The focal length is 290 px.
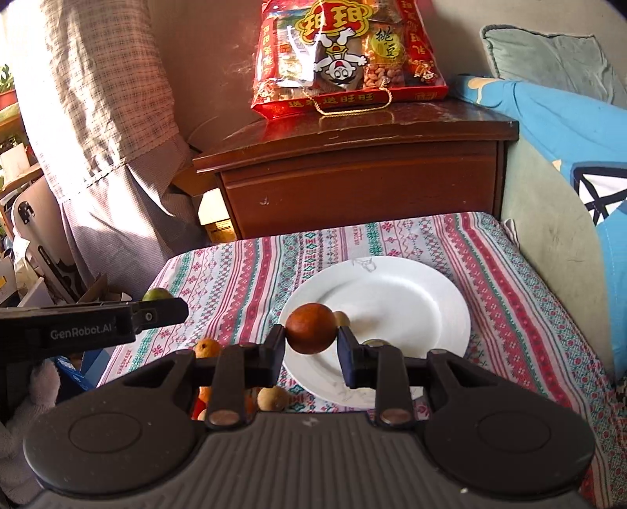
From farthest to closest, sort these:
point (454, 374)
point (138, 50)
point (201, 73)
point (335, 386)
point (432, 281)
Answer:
1. point (201, 73)
2. point (138, 50)
3. point (432, 281)
4. point (335, 386)
5. point (454, 374)

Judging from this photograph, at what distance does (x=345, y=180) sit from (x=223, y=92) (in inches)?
22.36

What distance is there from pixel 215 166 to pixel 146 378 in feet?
1.297

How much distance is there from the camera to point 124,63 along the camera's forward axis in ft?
1.376

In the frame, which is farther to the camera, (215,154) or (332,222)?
(332,222)

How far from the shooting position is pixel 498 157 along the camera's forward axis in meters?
0.353

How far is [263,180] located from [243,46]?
20.72 inches

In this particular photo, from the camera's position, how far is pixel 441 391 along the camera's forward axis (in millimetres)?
67

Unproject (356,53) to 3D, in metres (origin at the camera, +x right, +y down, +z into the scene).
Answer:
(0.089, -0.393, 0.440)

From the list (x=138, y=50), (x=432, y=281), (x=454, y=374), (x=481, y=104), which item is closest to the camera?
(x=454, y=374)

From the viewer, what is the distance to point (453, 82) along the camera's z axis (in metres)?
0.509

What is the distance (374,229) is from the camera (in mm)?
431

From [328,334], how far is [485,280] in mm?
273

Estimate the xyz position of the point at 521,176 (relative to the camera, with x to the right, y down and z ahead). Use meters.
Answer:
(0.303, -0.124, 0.322)

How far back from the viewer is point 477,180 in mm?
379

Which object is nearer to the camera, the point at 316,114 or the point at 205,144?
the point at 316,114

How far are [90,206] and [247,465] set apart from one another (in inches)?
26.90

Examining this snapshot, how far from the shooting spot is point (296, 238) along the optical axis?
44.6cm

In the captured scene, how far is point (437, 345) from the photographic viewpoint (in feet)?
0.837

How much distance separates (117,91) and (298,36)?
1.264ft

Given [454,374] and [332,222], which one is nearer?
[454,374]

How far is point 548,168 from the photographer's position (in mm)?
249

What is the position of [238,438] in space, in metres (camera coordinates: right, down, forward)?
(-0.014, 0.035, 0.049)
